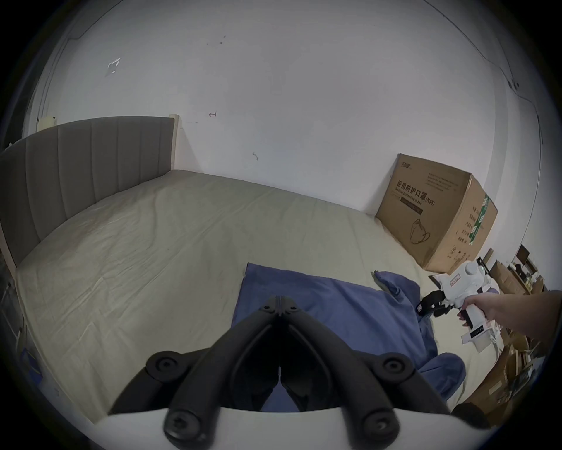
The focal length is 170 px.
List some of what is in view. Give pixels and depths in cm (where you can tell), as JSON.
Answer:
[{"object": "shirt", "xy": [334, 306], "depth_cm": 32.5}, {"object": "grey headboard", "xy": [76, 169]}]

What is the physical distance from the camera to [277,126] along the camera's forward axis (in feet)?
2.894

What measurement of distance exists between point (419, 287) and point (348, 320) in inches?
13.79

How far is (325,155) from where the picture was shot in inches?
37.47

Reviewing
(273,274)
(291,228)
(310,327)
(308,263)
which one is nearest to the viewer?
(310,327)

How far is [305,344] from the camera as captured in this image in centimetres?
6.5

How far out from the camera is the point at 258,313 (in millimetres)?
85

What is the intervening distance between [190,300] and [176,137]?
1129 millimetres

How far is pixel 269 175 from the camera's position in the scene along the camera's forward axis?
102.6 centimetres

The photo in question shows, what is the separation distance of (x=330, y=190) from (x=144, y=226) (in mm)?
1014

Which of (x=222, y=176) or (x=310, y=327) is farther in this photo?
(x=222, y=176)

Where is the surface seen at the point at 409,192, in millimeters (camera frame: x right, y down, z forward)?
(754, -198, 779)

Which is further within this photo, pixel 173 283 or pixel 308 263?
pixel 308 263

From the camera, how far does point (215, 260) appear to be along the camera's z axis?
0.369 meters

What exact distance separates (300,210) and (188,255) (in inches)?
21.77

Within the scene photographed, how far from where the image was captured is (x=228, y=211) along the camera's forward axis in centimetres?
59.6

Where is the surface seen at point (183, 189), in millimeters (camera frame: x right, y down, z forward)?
(-461, -172, 689)

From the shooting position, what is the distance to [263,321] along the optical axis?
0.257ft
